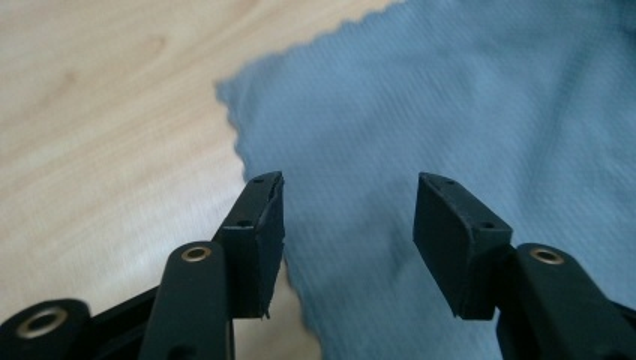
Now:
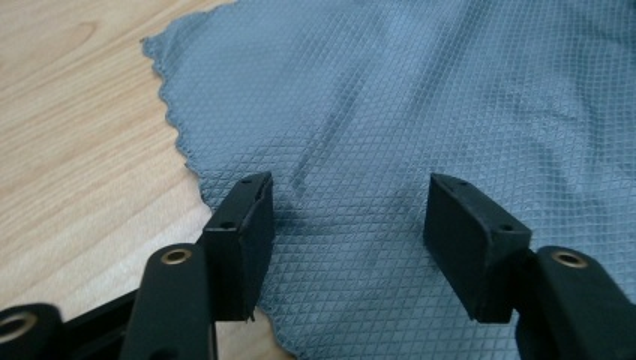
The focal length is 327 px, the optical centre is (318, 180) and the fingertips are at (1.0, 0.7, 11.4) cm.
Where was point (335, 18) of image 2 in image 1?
[417, 71]
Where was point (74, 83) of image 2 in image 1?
[144, 99]
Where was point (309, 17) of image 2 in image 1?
[390, 67]
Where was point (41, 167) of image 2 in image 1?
[116, 186]
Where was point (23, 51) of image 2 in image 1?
[95, 64]
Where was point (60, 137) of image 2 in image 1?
[134, 156]
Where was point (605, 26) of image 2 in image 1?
out of view
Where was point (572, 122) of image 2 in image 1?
out of view
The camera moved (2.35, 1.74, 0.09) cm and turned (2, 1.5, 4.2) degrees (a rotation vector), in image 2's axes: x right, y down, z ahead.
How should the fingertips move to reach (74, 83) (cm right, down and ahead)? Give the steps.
In image 1: (144, 99)
Lens distortion: small
Corrected for the turn = (144, 99) rotated by (-2, -1.5, -4.2) degrees = (129, 123)
Disparity in x = 129 - 74 = 55 px
Pixels from centre = 129 - 318 = -189 px
Depth = (focal length · move right - pixels from centre · move ahead) / disparity = (327 · 2.35 - (-189) · 0.09) / 55 = (768.45 - (-17.01)) / 55 = 785.46 / 55 = 14.3 cm
Right of the camera = (x - centre x) · depth / focal length = (74 - 318) · 14.3 / 327 = -10.7 cm
Down from the camera = (y - centre y) · depth / focal length = (83 - 180) · 14.3 / 327 = -4.2 cm
From the fingertips = (right, down, depth) - fingertips = (-10.7, -4.2, 14.3) - (1.0, 0.7, 11.4) = (-11.7, -4.9, 2.9) cm
Is that point where the fingertips would close? no
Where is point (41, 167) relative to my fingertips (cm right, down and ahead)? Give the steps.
In image 1: (116, 186)
Lens distortion: small
Corrected for the turn = (116, 186) rotated by (-2, -1.5, -4.2) degrees = (105, 213)
Disparity in x = 105 - 41 = 64 px
Pixels from centre = 105 - 318 = -213 px
Depth = (focal length · move right - pixels from centre · move ahead) / disparity = (327 · 2.35 - (-213) · 0.09) / 64 = (768.45 - (-19.17)) / 64 = 787.62 / 64 = 12.3 cm
Right of the camera ≈ -10.6 cm
Down from the camera ≈ -0.5 cm
From the fingertips = (right, down, depth) - fingertips = (-10.6, -0.5, 12.3) - (1.0, 0.7, 11.4) = (-11.6, -1.2, 0.9) cm
Is that point where the fingertips would close? no
